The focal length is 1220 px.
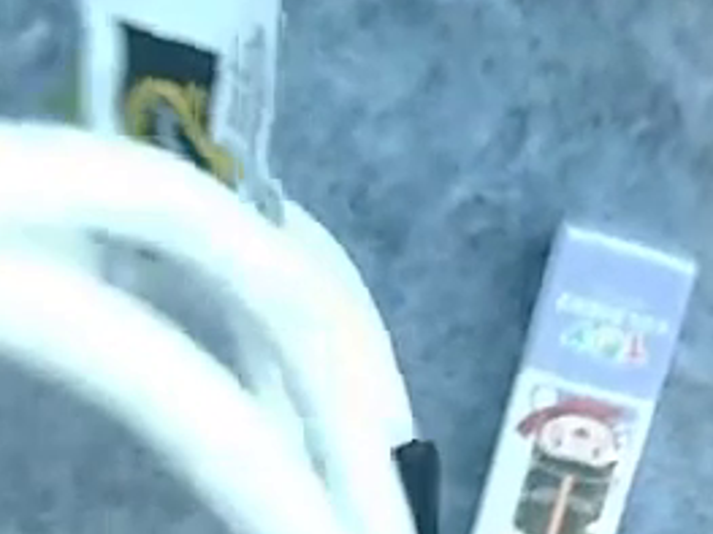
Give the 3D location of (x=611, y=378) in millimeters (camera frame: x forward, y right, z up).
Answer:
(139, 29, -13)

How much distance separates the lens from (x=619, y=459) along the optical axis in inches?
5.49

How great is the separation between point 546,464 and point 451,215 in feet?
0.109

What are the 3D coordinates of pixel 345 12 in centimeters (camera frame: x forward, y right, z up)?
(15.0, -0.1, 3.1)

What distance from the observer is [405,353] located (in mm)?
156

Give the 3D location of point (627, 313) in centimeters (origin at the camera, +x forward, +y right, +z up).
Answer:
(13.9, 3.1, -0.5)

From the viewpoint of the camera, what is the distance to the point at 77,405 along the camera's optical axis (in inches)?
6.42

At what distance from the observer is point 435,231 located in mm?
153

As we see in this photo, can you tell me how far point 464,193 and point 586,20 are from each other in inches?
1.03

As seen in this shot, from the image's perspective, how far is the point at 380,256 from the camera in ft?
0.506

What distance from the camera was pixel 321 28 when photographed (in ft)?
0.495

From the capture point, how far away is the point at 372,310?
0.154 meters

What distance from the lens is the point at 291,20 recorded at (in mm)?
151

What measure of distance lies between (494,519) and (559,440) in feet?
0.040

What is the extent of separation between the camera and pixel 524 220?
0.495 feet
